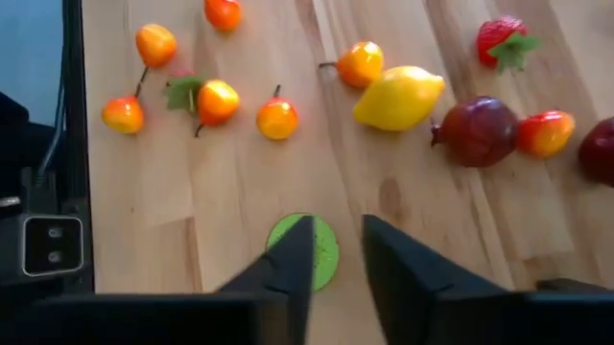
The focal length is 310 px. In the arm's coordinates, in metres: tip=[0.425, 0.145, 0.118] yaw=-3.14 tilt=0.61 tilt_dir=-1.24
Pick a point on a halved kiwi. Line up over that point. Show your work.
Halved kiwi: at (325, 253)
Going straight down, the gripper lands at: (364, 232)
Offset right in the image ~ -0.023 m
Offset up in the image ~ -0.014 m
Image right, in the arm's axes = (cos(yaw), sin(yaw)) = (cos(-3.14), sin(-3.14)) = (-1.000, -0.002)
Image up, in the arm's axes = (-sin(yaw), cos(yaw)) = (0.002, -1.000)
Move = offset right * image right + offset up * image up = -0.023 * (-1.000, -0.002) + (-0.014) * (0.002, -1.000) = (0.023, 0.014) m
Goal = tip + move = (0.425, 0.145) + (0.023, 0.014) = (0.448, 0.159) m
Distance to move = sqrt(0.023**2 + 0.014**2) = 0.027 m
Lined up to begin with (within 0.02 m)? 0.027 >= 0.02, so no
